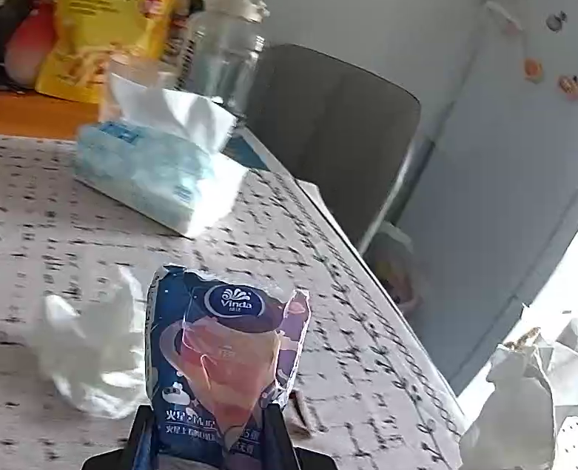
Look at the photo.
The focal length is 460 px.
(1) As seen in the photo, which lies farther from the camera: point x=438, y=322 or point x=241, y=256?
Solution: Point x=438, y=322.
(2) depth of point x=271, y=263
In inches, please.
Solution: 16.2 in.
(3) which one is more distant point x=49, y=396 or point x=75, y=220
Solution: Point x=75, y=220.
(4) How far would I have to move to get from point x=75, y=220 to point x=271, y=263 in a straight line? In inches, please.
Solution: 7.0 in.
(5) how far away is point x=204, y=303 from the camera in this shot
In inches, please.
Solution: 5.1 in.
